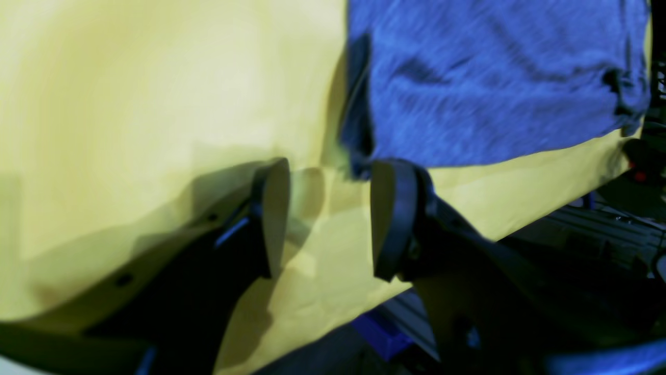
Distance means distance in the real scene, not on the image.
[request] Please determine how far apart the spot at pixel (x=134, y=129) and the spot at pixel (x=164, y=117) are.
[reply] 1.0 centimetres
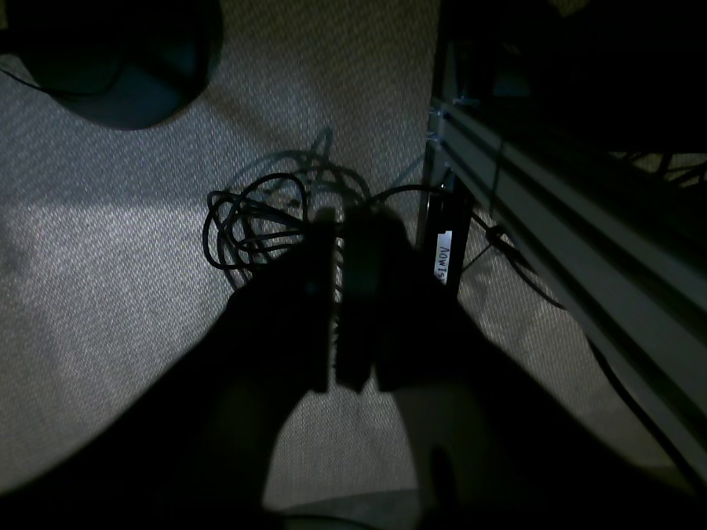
[request] Please determine how far apart the spot at pixel (x=149, y=166) and the spot at pixel (x=100, y=240) are.
A) 5.3 centimetres B) 11.5 centimetres
[reply] B
